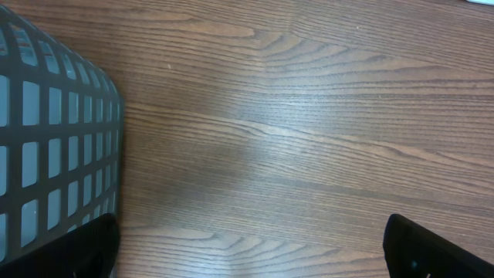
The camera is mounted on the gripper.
(1) From fingertips to the grey plastic basket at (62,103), what's the distance?
Solution: Roughly 16.7 cm.
